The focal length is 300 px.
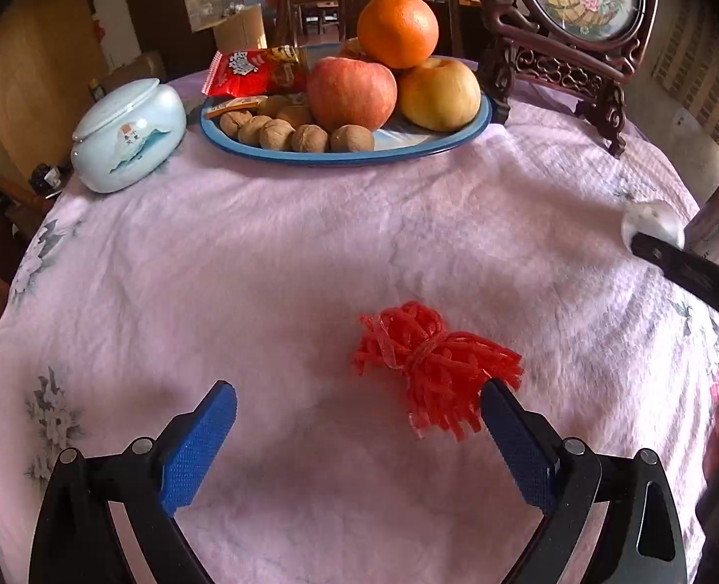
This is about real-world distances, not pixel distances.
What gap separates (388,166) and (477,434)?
0.20 metres

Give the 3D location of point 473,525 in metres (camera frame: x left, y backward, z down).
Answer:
(-0.055, -0.107, 0.113)

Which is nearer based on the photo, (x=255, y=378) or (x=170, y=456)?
(x=170, y=456)

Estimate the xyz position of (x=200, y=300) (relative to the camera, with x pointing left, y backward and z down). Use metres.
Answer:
(0.096, -0.165, 0.005)

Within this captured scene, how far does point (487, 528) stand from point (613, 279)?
0.20 m

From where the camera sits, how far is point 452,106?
0.22m

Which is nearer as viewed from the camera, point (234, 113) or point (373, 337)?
point (373, 337)

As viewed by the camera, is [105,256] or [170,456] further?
[105,256]

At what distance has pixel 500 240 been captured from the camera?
0.19 meters

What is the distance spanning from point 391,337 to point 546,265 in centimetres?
12.8

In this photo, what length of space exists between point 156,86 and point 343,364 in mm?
311

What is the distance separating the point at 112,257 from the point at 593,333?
35.8cm

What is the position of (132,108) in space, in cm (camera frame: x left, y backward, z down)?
(20.8, -18.0, -17.0)

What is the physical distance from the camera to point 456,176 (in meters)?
0.22

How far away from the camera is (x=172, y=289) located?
16.9cm

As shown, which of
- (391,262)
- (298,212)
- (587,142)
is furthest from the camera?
(587,142)

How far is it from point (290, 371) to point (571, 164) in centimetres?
33.1

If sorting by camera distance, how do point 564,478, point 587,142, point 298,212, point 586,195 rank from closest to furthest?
point 564,478 → point 298,212 → point 586,195 → point 587,142

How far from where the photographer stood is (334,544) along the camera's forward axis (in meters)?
0.10

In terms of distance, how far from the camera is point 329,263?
17.8cm

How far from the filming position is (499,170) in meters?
0.22

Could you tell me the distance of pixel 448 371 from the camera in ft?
0.38

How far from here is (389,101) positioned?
0.21m
